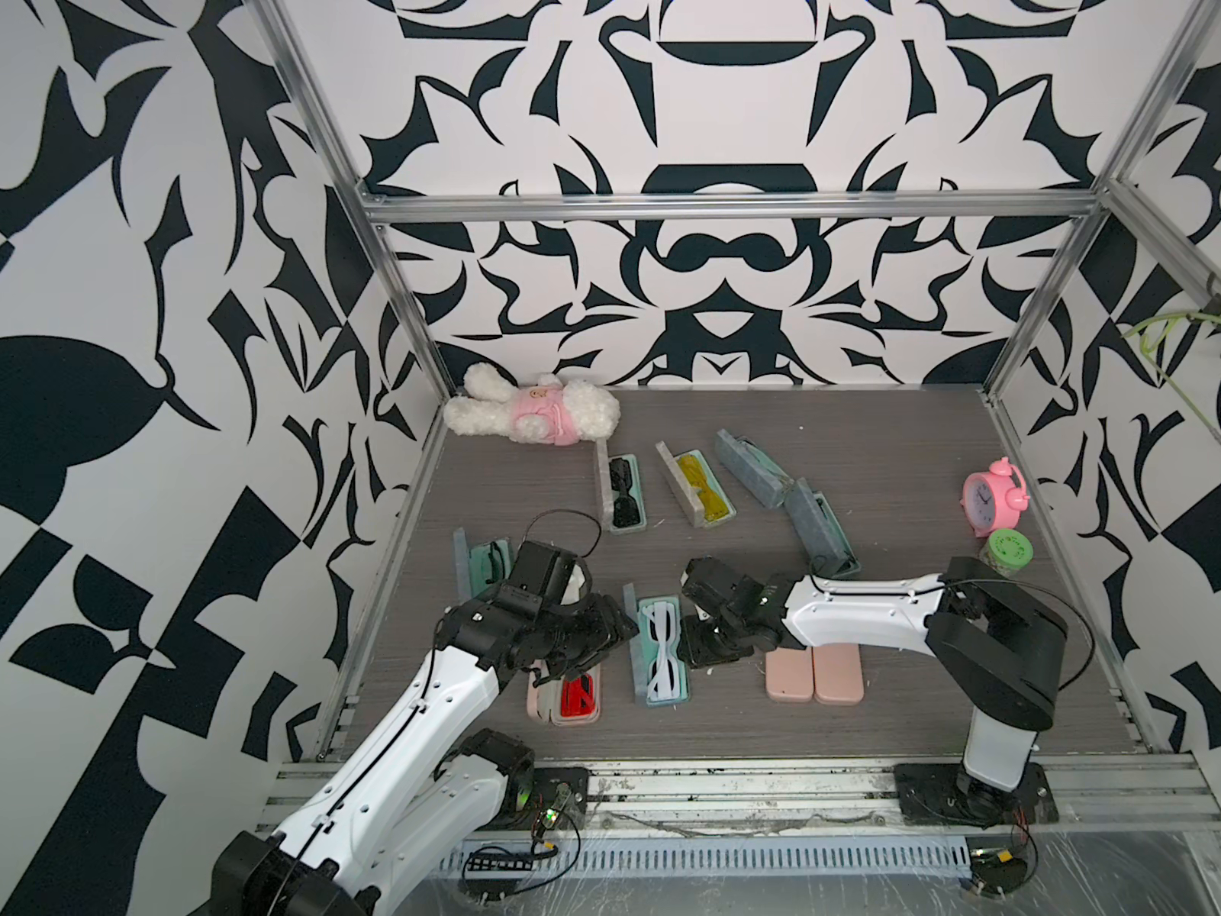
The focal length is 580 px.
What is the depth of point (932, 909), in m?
0.69
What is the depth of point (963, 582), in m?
0.50
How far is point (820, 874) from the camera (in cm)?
70.5
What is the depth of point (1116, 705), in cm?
84.3
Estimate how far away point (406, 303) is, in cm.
107.3
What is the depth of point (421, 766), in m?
0.46
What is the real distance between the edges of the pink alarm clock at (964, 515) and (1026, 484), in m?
0.12
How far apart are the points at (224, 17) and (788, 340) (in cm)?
94.6
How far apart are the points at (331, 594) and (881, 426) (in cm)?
104.2
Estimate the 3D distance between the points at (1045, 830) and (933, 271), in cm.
87.1
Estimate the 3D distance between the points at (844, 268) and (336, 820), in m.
1.03
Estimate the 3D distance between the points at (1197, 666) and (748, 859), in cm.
65.0
